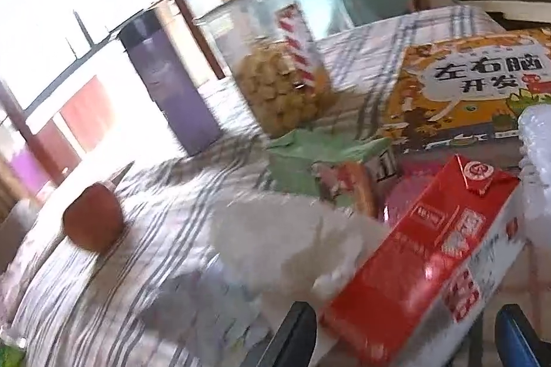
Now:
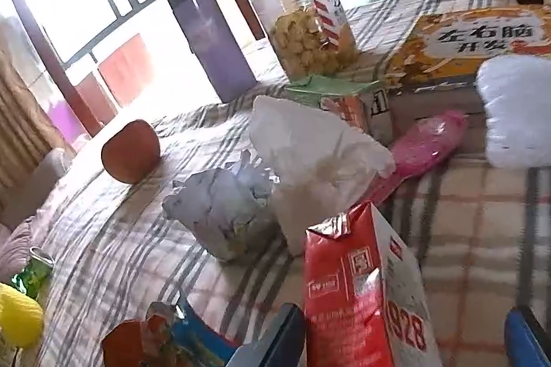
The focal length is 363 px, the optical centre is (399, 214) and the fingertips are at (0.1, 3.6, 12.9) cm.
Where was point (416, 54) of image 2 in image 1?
[413, 96]
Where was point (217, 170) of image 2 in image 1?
[197, 268]
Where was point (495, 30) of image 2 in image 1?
[498, 62]
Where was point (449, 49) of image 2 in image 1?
[452, 89]
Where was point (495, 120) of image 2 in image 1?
out of view
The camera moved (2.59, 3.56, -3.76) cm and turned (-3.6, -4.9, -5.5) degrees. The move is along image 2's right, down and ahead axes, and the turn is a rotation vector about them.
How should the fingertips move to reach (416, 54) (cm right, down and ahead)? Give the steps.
In image 1: (413, 96)
Lens distortion: significant, but it mostly cancels in the depth
Corrected for the turn = (413, 96) rotated by (3.6, 4.9, 5.5) degrees = (458, 73)
Parallax in x = 458 − 416 = 42 px
Pixels from centre = 458 − 399 = 59 px
Depth = (focal length × move right − pixels from centre × move ahead) ÷ parallax = (363 × 2.59 − 59 × (-3.76)) ÷ 42 = (940.17 − (-221.84)) ÷ 42 = 1162.01 ÷ 42 = 27.7 cm
Right of the camera ≈ 1.3 cm
Down from the camera ≈ -13.1 cm
From the fingertips = (right, down, depth) − fingertips = (1.3, -13.1, 27.7) − (0.1, 3.6, 12.9) = (1.2, -16.7, 14.8) cm
Between the fingers? no
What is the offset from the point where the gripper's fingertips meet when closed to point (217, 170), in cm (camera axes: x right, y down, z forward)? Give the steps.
In image 1: (197, 268)
Lens distortion: too large to triangulate
Estimated depth ≈ 18.3 cm
Right of the camera ≈ -10.2 cm
Down from the camera ≈ -2.5 cm
From the fingertips = (right, down, depth) − fingertips = (-10.2, -2.5, 18.3) − (0.1, 3.6, 12.9) = (-10.3, -6.1, 5.4) cm
Between the fingers? no
